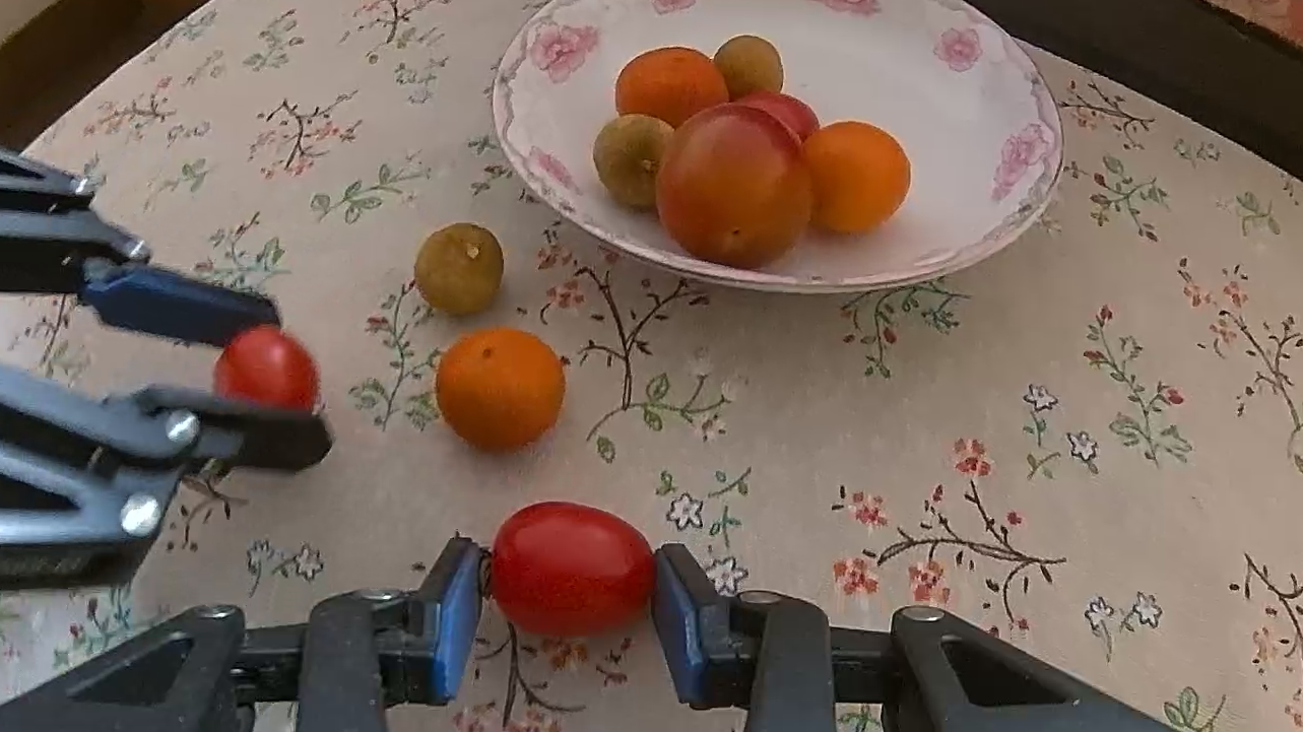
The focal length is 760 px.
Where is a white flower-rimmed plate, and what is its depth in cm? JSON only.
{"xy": [880, 48], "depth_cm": 24.7}
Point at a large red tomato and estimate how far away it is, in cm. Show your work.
Position in the image: (575, 570)
Edge pixels: (572, 504), (572, 637)
Apparent size = 637 - 504 = 133 px
Physical size ~ 2.5 cm
Distance from the camera = focal length * physical size / apparent size = 760 * 2.5 / 133 = 14.3 cm
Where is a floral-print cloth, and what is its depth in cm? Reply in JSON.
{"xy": [1094, 442], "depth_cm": 16.6}
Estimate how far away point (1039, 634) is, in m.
0.14
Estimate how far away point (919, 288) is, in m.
0.20
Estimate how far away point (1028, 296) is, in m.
0.19
